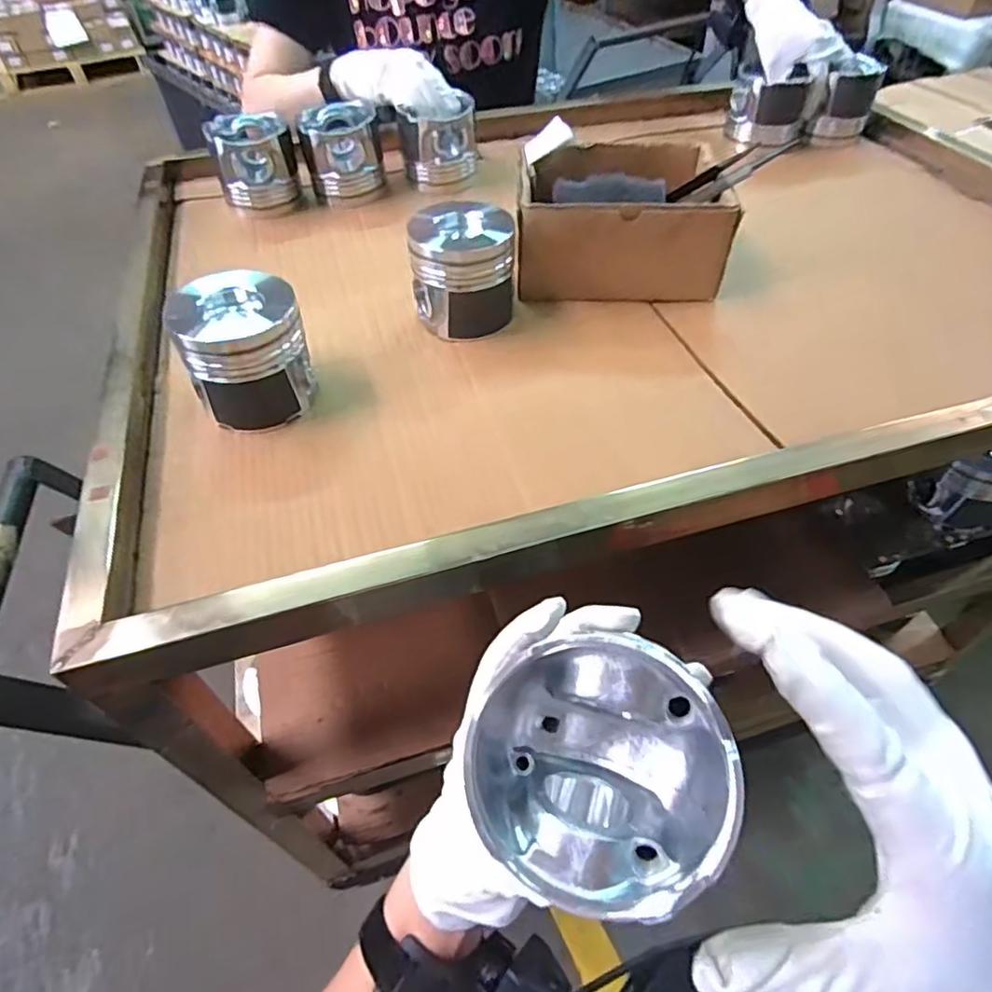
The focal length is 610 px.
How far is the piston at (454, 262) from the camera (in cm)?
55.7
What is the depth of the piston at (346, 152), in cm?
75.8
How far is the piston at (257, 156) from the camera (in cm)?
74.0
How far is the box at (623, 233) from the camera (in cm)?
61.2
